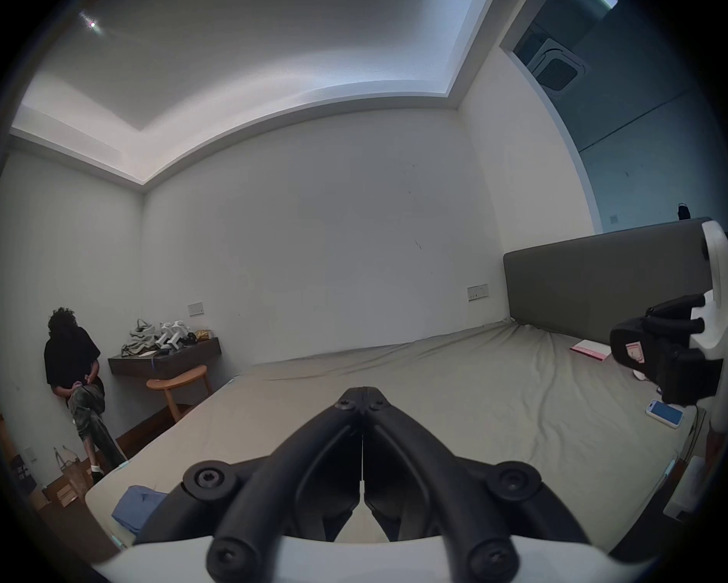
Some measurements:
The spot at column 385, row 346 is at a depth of 4.8 ft.
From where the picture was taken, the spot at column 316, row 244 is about 4.8 ft away.
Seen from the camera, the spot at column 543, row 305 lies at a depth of 3.4 ft.
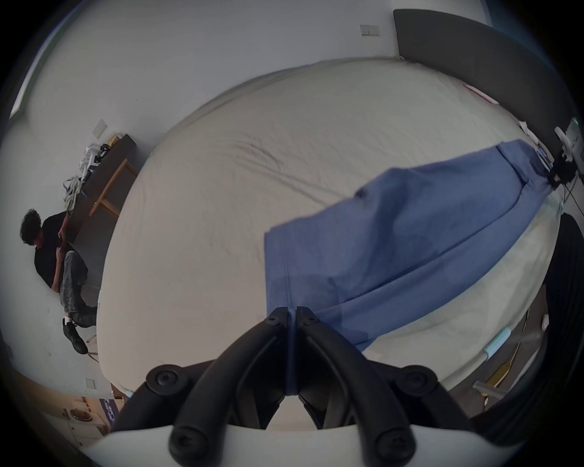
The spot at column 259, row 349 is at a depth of 0.2 ft.
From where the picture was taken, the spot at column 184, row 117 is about 3.0 ft away.
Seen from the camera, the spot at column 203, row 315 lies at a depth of 0.7 ft.
